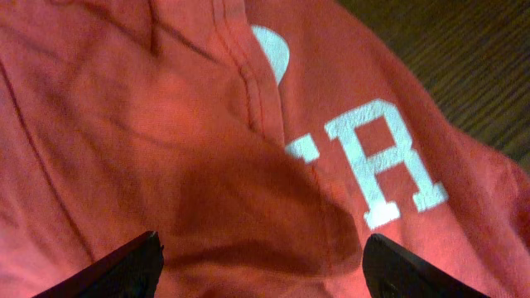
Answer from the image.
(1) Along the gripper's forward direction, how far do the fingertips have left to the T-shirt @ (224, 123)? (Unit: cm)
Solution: about 4.1 cm
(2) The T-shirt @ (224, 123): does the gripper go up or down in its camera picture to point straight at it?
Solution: up
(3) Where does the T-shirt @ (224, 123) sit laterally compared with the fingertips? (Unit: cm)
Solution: left by 1.7 cm
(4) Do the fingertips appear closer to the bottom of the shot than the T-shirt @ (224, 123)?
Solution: yes
